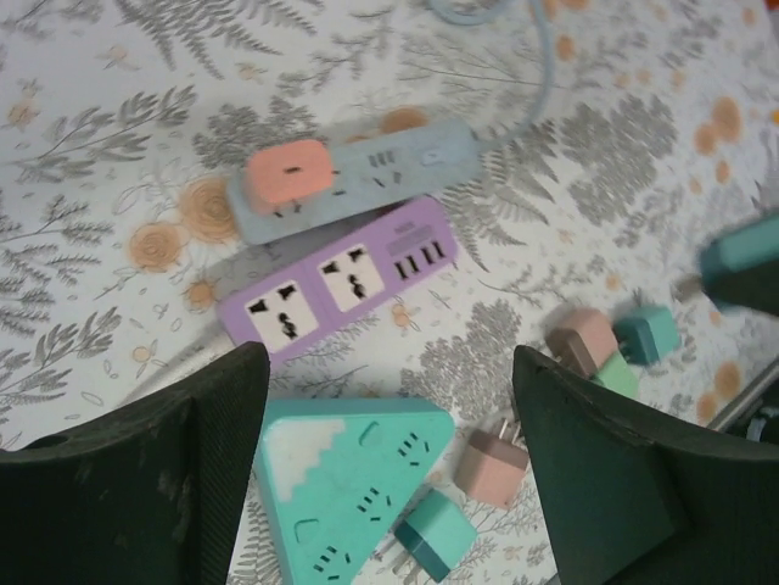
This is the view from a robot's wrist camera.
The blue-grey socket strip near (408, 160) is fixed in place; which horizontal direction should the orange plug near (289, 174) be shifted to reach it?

right

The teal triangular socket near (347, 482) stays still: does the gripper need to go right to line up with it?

no

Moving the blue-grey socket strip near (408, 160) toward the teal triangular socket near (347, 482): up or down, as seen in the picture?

down

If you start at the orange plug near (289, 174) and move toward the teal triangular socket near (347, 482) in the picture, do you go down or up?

down

